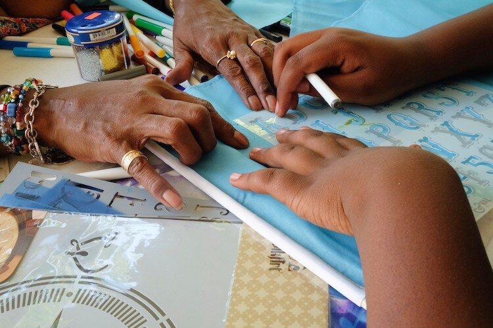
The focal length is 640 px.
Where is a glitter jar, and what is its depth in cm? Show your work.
Location: (98, 43)
Endpoints: (89, 12), (107, 73)
Span in pixels = sqrt((107 - 89)^2 + (73 - 12)^2) = 64 px
True span ≈ 8.4 cm
Depth = focal length * true span / span in pixels = 640 * 8.4 / 64 = 84.0 cm
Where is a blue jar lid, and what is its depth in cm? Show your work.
Location: (94, 28)
Endpoints: (67, 33), (123, 23)
Span in pixels = sqrt((123 - 67)^2 + (33 - 23)^2) = 57 px
True span ≈ 7.3 cm
Depth = focal length * true span / span in pixels = 640 * 7.3 / 57 = 82.0 cm
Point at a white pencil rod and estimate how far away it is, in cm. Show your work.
Location: (265, 229)
Endpoints: (147, 142), (364, 302)
Span in pixels = sqrt((364 - 147)^2 + (302 - 142)^2) = 270 px
True span ≈ 26.0 cm
Depth = focal length * true span / span in pixels = 640 * 26.0 / 270 = 61.6 cm
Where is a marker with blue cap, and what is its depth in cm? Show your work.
Location: (40, 40)
Endpoints: (2, 39), (70, 42)
Span in pixels = sqrt((70 - 2)^2 + (42 - 39)^2) = 68 px
True span ≈ 10.2 cm
Depth = focal length * true span / span in pixels = 640 * 10.2 / 68 = 96.0 cm
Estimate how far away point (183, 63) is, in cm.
87.6
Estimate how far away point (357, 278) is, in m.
0.59
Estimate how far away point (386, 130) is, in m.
0.75
